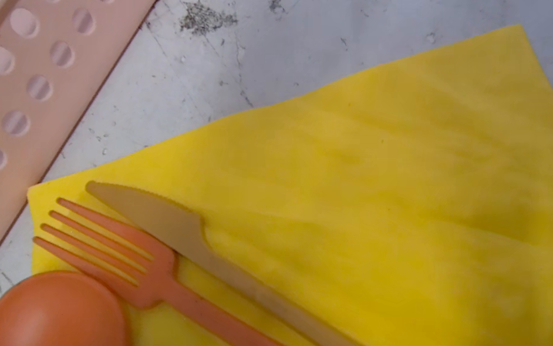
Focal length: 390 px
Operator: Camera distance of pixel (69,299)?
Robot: The camera depth at pixel (69,299) is 0.139 m.
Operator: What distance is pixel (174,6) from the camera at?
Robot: The z-distance from the camera to pixel (174,6) is 0.200 m.
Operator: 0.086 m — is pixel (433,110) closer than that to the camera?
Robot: No
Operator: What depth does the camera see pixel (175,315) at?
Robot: In camera coordinates, pixel (175,315) has a depth of 0.139 m.
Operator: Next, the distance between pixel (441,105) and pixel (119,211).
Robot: Measured point to point, pixel (441,105) and pixel (119,211) are 0.123 m apart.
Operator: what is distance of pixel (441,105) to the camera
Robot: The camera depth at pixel (441,105) is 0.133 m.
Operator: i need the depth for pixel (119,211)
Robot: Pixel (119,211) sits 0.162 m from the camera.
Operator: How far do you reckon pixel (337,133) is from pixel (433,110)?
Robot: The direct distance between pixel (337,133) and pixel (433,110) works out to 0.034 m.
